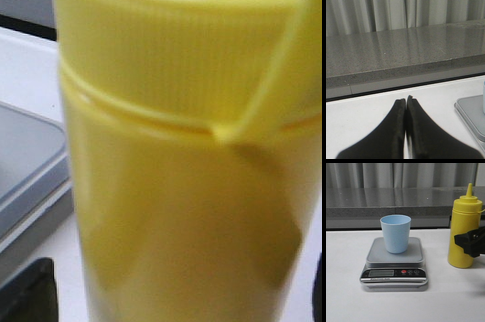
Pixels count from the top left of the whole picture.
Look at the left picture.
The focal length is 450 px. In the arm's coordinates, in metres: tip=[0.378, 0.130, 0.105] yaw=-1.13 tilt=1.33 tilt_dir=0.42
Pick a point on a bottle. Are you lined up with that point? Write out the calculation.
Bottle: pixel (198, 187)
Going straight down, the gripper lands at: (197, 290)
Gap right in the picture ≈ -0.002 m
Gap up in the picture ≈ -0.010 m, ignoring height (the point only appears above the landing spot because of the viewpoint)
Picture right, in the arm's axes = (cos(yaw), sin(yaw)) = (cos(-1.13), sin(-1.13)) = (0.427, -0.904)
Picture up, in the arm's axes = (-sin(yaw), cos(yaw)) = (0.904, 0.427)
Move = gap right * picture right + gap up * picture up = -0.002 * (0.427, -0.904) + (-0.010) * (0.904, 0.427) = (-0.010, -0.002) m
New position = tip + move = (0.378, 0.130) + (-0.010, -0.002) = (0.368, 0.128) m
Distance to move = sqrt((-0.010)^2 + (-0.002)^2) = 0.010 m
Lined up (within 0.02 m)? 0.010 < 0.02, so yes
